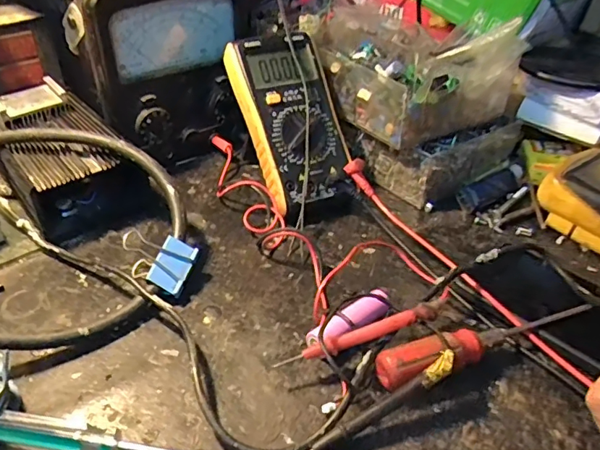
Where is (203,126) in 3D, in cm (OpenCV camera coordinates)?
(-10.5, -10.5, 53.5)

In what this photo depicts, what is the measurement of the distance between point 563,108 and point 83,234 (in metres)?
0.448

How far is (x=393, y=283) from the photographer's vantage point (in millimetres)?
397

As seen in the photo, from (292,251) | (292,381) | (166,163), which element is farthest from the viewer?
(166,163)

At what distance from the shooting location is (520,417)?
302 mm

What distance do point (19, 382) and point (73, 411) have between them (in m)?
0.049

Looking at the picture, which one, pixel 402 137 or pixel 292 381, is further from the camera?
pixel 402 137

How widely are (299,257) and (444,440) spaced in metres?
0.177

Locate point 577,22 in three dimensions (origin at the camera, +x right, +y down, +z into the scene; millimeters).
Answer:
(253, -187, 505)

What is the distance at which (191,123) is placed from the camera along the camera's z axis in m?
0.528

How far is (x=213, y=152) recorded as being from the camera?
1.815 ft

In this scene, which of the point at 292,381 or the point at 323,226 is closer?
the point at 292,381

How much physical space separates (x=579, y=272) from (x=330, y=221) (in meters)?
0.195

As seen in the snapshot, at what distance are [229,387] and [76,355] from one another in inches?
4.27

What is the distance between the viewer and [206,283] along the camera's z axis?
38.5 cm

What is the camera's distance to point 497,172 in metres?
0.512

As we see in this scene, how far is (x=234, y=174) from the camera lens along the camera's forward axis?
525 mm

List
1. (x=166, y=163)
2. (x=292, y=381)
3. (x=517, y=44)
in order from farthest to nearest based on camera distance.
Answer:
1. (x=166, y=163)
2. (x=517, y=44)
3. (x=292, y=381)

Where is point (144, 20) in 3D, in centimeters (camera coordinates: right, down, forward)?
(-14.6, -19.1, 46.2)

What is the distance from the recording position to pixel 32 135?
42.2 cm

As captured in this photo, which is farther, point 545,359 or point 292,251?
point 292,251

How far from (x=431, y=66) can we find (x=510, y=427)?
314 millimetres

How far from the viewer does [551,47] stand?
0.521 meters
